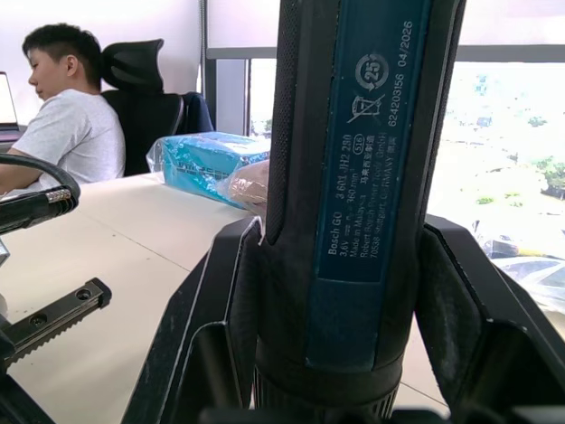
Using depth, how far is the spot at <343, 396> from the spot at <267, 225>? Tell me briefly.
Close to 0.042 m.
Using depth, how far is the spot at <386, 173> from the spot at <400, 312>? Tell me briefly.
Close to 0.032 m.
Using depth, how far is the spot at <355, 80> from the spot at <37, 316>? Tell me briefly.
Close to 0.182 m.
